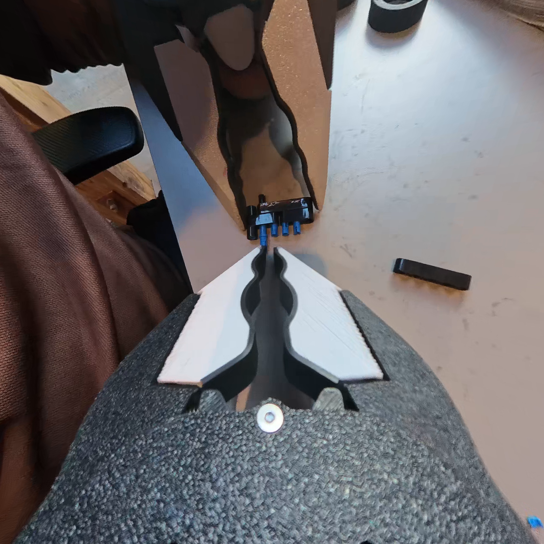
Query: Which of pixel 467,67 and pixel 472,320 is at the greater distance from the camera? Reply in plain English.
Result: Pixel 467,67 is further away.
Query: Depth-wise, pixel 123,3 or pixel 17,189: which comes first? Reply in plain English.
Result: Should be pixel 123,3.
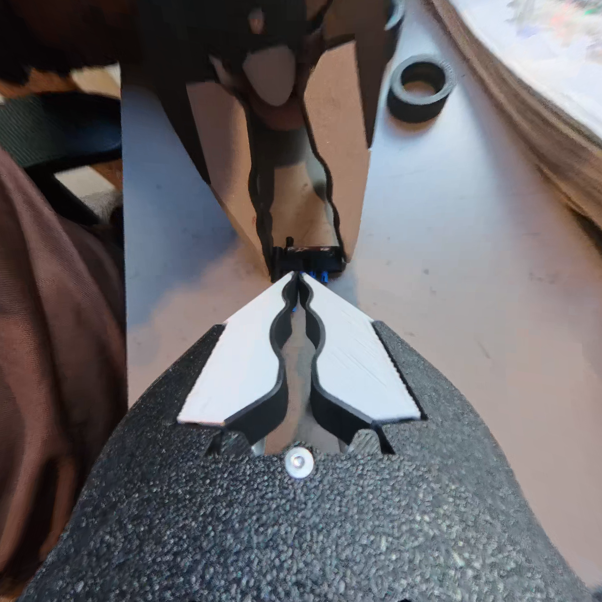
Query: Which of the thick open booklet at 537,107 and the black chair at 61,130 is at the greater distance from the camera? Reply in plain English.
Result: The black chair is further away.
